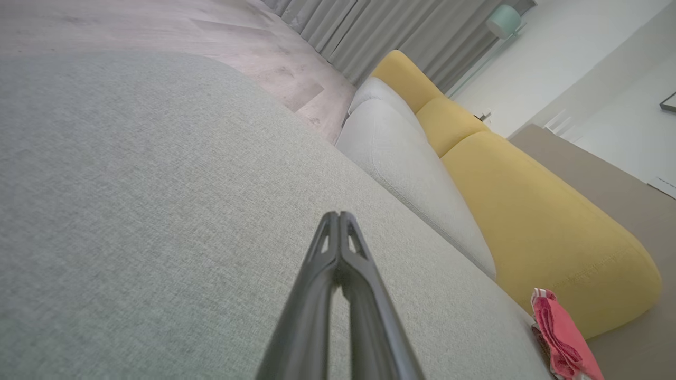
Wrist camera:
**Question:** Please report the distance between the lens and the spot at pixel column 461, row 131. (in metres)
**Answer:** about 1.661 m

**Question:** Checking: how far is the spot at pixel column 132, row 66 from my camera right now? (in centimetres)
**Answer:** about 24.5 cm

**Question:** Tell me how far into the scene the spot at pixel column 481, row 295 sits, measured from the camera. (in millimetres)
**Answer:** about 397 mm

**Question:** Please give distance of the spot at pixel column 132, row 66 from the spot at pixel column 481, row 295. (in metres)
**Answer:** about 0.532 m

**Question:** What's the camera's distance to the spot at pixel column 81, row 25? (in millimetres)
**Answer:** about 747 mm

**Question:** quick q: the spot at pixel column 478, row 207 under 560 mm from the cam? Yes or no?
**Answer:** no

